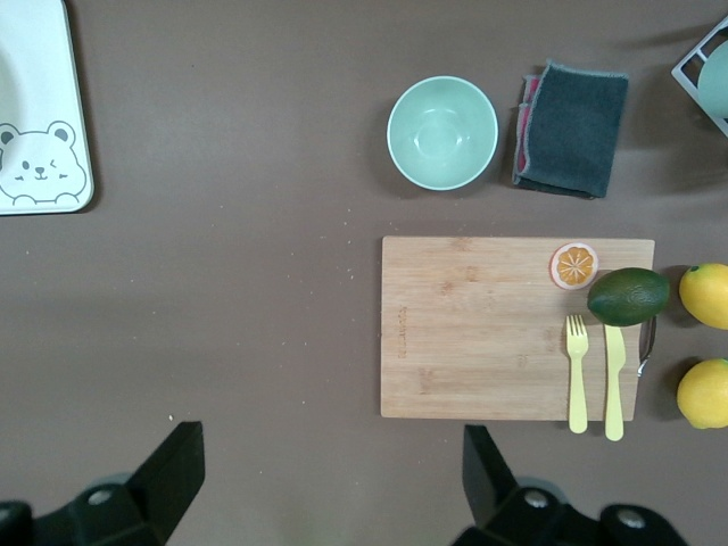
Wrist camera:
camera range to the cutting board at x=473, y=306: 54.8 centimeters
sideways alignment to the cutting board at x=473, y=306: 14.7 centimeters to the right
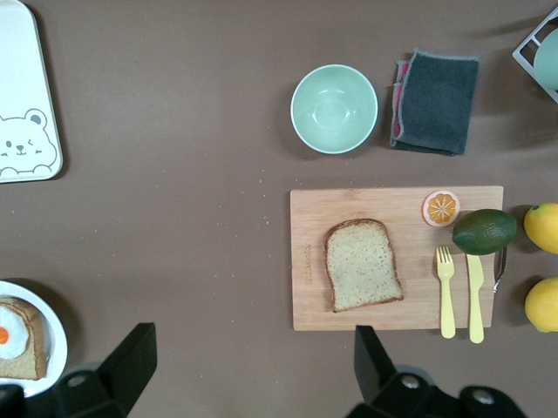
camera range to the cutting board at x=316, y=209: 53.0 centimeters
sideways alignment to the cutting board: 7.0 centimeters to the right
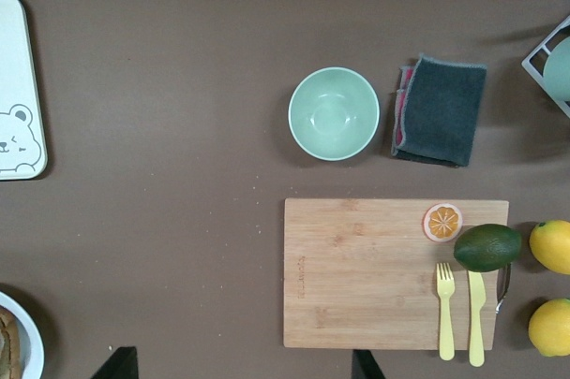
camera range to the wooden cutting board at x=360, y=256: 54.8 centimeters
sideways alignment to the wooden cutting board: 14.7 centimeters to the right
